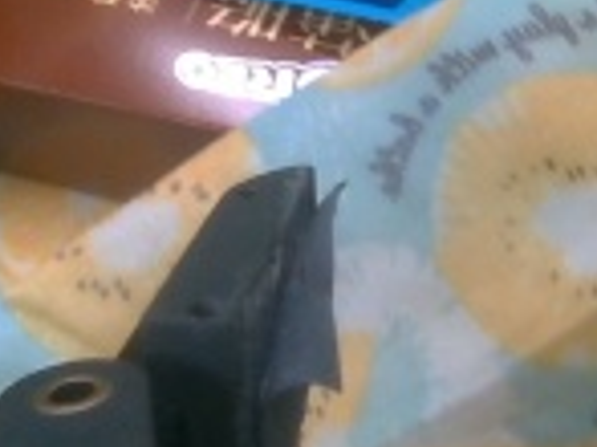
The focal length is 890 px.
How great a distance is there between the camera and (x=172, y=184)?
15.1cm

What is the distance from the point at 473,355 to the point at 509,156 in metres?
0.030

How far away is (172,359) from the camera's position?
75 mm

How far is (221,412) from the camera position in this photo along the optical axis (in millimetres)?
75

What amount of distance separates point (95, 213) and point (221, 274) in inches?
6.25

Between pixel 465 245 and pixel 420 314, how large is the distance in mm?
13

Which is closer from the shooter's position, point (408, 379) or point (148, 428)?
point (148, 428)

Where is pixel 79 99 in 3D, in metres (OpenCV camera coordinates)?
(-0.046, -0.027, 0.195)

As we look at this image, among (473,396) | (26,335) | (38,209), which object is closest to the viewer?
(473,396)

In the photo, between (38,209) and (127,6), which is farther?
(38,209)

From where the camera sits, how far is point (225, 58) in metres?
0.190

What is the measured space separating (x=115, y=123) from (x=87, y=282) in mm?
55

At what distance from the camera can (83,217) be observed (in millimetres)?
234

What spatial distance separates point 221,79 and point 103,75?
0.086 feet

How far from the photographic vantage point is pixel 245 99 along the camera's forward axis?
7.26 inches

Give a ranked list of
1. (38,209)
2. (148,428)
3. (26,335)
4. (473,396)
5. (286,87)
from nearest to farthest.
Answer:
1. (148,428)
2. (473,396)
3. (26,335)
4. (286,87)
5. (38,209)

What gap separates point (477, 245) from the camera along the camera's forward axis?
0.436 ft

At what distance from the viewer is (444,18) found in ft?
0.444

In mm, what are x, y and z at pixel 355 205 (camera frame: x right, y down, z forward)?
(9, -3, 141)

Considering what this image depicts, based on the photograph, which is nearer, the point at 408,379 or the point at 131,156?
the point at 408,379

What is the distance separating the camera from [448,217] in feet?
0.442

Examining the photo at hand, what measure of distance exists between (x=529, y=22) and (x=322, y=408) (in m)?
0.067

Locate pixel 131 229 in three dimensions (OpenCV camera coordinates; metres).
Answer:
(-0.027, 0.001, 0.152)
